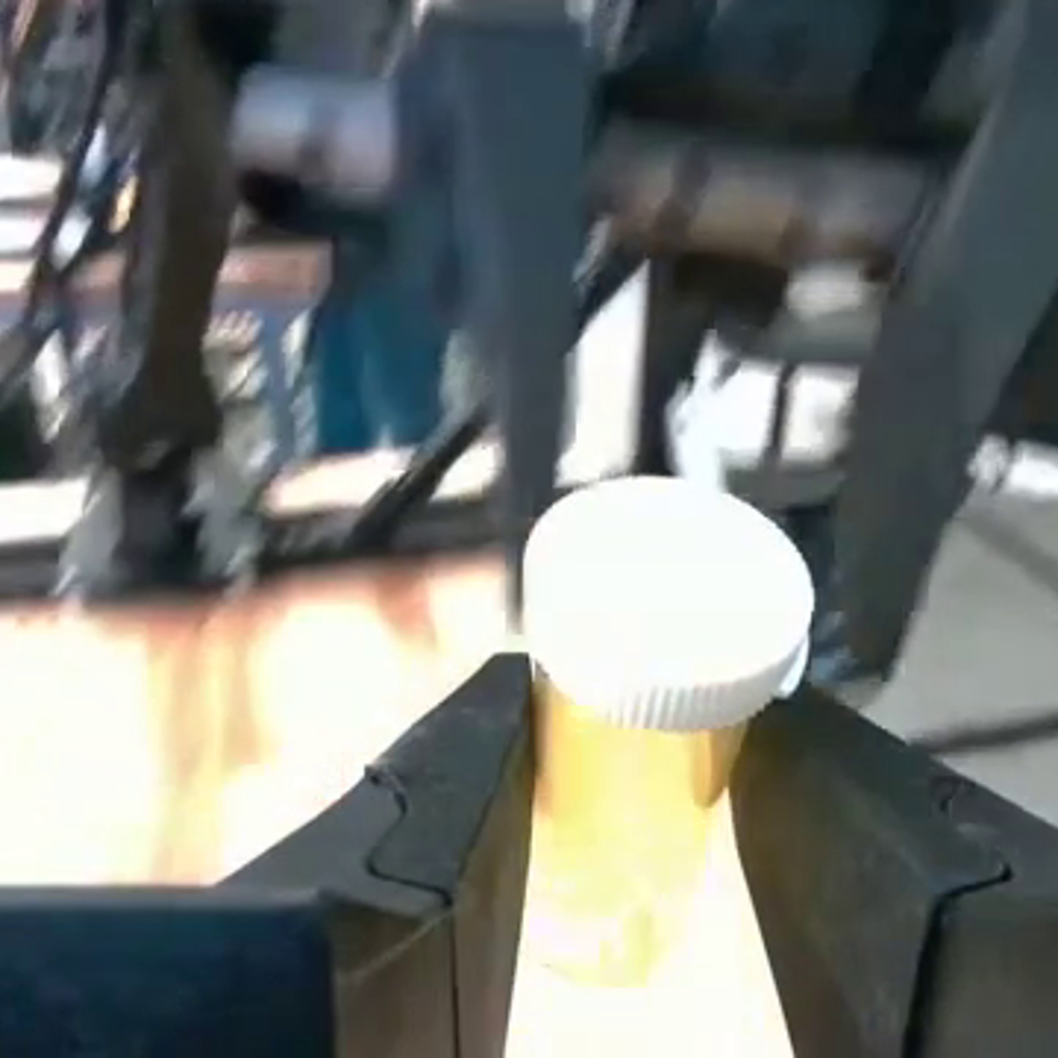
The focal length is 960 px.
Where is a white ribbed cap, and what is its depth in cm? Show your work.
Location: (665, 615)
Opposite edges: (524, 603), (812, 603)
Size in pixels = 812 - 524 = 288 px
True size ~ 2.7 cm
Distance = focal length * true size / size in pixels = 960 * 2.7 / 288 = 9.0 cm
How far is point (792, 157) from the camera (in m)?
0.143
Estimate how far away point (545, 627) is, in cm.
8.8
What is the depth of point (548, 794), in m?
0.102
